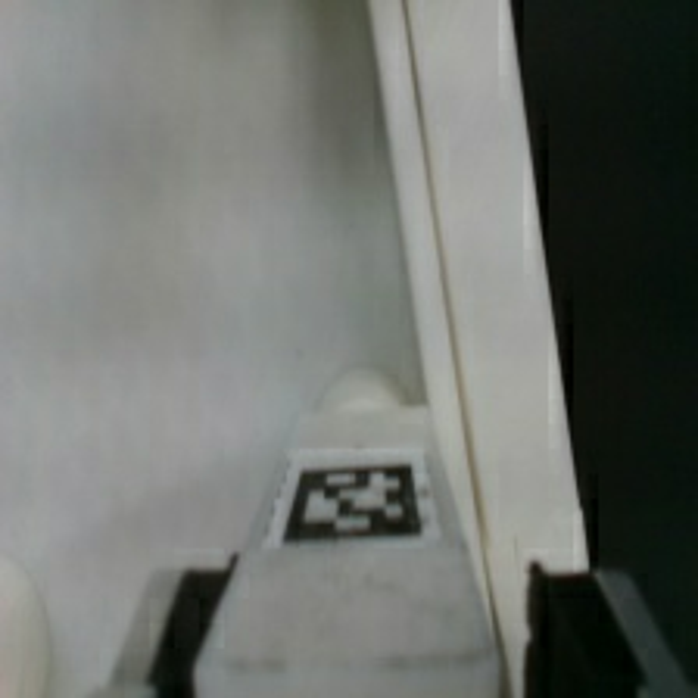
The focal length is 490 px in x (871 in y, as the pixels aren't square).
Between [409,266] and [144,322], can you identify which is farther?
[144,322]

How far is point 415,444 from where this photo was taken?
95 mm

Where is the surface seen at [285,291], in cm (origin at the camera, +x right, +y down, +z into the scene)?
(-1.9, -0.8, 13.7)

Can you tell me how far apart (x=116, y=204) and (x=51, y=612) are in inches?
2.85

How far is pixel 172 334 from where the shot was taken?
5.48 inches

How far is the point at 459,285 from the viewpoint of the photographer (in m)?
0.11

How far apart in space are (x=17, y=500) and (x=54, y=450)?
15 mm

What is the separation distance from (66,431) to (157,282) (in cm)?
3.7

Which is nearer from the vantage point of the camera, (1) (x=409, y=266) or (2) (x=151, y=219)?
(1) (x=409, y=266)

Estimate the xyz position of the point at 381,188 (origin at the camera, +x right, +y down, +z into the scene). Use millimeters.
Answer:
(8, -24, 133)

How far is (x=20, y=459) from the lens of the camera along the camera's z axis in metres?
0.14

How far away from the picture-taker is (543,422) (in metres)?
0.11

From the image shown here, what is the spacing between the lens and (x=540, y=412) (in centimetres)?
10.8

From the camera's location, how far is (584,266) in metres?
0.13

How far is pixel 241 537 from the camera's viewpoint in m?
0.14

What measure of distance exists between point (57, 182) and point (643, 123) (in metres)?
0.16

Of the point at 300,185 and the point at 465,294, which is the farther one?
the point at 300,185

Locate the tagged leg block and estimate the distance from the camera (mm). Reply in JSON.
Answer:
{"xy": [359, 506], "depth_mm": 78}
